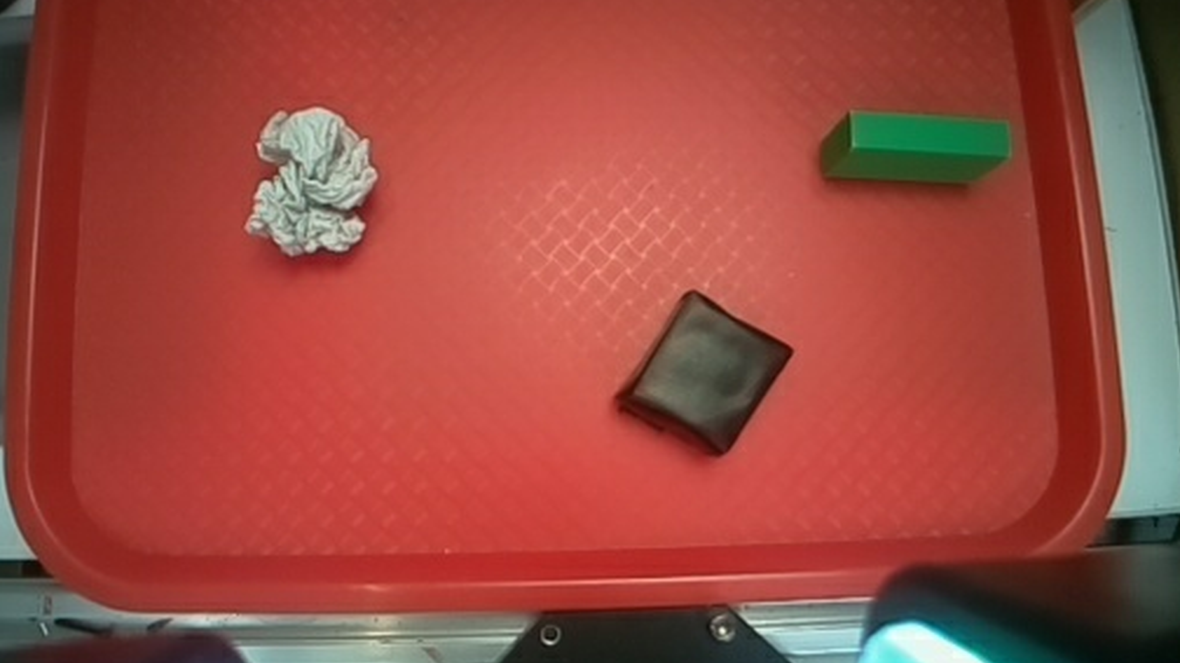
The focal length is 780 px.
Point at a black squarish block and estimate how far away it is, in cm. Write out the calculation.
Pixel: (705, 371)
Edge pixels: (669, 429), (740, 322)
Size in pixels = √((740 − 669)² + (429 − 322)²) = 128 px
Physical size ≈ 4.6 cm
Distance = focal length × physical size / size in pixels = 780 × 4.6 / 128 = 28.0 cm
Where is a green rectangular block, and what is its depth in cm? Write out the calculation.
Pixel: (916, 148)
Edge pixels: (823, 144), (1012, 152)
Size in pixels = √((1012 − 823)² + (152 − 144)²) = 189 px
Physical size ≈ 7.2 cm
Distance = focal length × physical size / size in pixels = 780 × 7.2 / 189 = 29.7 cm
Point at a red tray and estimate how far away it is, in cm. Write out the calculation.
Pixel: (572, 558)
Edge pixels: (17, 229), (1097, 208)
Size in pixels = √((1097 − 17)² + (229 − 208)²) = 1080 px
Physical size ≈ 41.5 cm
Distance = focal length × physical size / size in pixels = 780 × 41.5 / 1080 = 30.0 cm
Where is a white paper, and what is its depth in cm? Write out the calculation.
Pixel: (314, 181)
Edge pixels: (304, 253), (324, 109)
Size in pixels = √((324 − 304)² + (253 − 109)²) = 145 px
Physical size ≈ 5.1 cm
Distance = focal length × physical size / size in pixels = 780 × 5.1 / 145 = 27.4 cm
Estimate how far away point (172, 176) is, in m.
0.292
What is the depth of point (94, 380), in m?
0.286
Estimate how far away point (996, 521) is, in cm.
29.2
